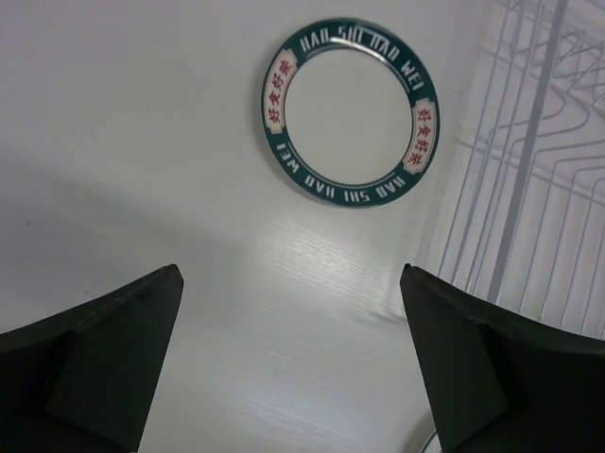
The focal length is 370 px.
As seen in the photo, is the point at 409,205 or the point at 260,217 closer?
the point at 260,217

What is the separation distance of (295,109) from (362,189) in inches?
3.85

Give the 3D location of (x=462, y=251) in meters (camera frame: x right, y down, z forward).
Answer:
(0.166, 0.026, 0.391)

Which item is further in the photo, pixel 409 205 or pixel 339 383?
pixel 409 205

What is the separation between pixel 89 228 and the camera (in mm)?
298

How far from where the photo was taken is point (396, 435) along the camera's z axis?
366 mm

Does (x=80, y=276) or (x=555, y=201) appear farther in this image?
(x=555, y=201)

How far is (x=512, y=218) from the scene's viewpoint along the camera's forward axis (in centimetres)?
40.9

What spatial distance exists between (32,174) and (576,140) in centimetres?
56.1

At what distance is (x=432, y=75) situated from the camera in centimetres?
38.5

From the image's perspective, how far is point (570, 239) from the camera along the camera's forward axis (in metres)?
0.431

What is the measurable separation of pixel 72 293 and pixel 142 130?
5.67 inches

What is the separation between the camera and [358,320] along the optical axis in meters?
0.358

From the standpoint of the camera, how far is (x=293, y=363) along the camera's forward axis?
34.0cm

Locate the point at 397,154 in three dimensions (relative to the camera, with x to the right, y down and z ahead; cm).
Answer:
(9.1, -7.3, 37.0)

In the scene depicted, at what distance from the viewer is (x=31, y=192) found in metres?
0.288

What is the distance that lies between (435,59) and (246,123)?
0.214 m
